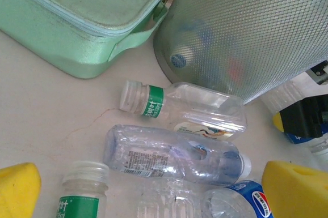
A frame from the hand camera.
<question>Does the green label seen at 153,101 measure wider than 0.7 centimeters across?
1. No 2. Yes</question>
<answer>2.</answer>
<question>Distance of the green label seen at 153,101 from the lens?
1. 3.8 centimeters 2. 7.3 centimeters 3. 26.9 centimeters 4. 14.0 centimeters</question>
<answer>3.</answer>
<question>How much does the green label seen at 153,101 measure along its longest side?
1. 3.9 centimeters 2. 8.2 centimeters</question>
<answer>1.</answer>
